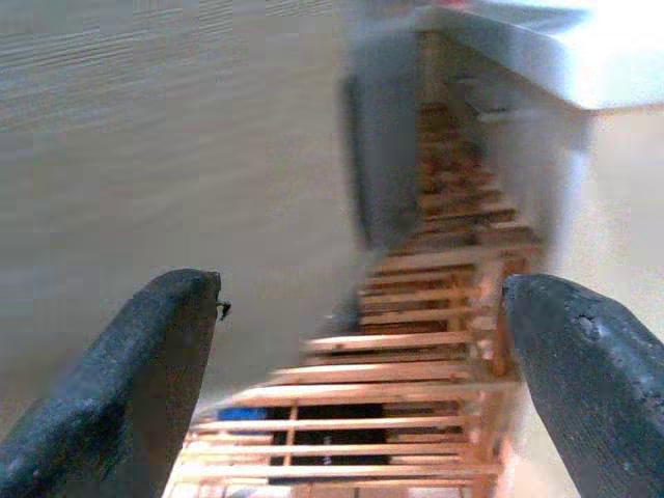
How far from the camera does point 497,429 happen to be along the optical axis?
0.559 metres

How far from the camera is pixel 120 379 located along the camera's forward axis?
59 mm

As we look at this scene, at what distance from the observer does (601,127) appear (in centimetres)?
28.1

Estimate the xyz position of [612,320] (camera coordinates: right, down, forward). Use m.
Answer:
(0.046, 0.013, 0.068)

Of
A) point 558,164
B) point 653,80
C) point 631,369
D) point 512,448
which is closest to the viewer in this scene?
point 631,369

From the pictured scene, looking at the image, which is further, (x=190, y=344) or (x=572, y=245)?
(x=572, y=245)

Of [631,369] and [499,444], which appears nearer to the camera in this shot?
[631,369]

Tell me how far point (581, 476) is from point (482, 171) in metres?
0.489

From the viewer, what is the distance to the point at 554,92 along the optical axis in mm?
307

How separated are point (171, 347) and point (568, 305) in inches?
2.79

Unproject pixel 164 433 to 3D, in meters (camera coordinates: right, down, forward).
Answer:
(-0.030, 0.034, 0.074)

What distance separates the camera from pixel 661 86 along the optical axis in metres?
0.261

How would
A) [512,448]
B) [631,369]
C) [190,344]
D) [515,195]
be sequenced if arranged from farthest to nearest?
[512,448], [515,195], [190,344], [631,369]

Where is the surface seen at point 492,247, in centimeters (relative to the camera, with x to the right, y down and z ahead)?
(15.0, 0.4, 38.8)

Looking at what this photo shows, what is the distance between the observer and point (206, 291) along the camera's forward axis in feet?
0.295

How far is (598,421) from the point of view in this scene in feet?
0.218

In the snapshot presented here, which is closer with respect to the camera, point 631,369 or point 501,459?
point 631,369

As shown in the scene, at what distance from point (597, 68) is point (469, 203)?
0.711ft

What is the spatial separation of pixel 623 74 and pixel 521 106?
0.438 feet

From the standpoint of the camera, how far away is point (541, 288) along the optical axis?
85mm

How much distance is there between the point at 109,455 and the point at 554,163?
0.358 m

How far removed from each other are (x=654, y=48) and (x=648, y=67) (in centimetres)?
1.1

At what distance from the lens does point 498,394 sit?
511 mm
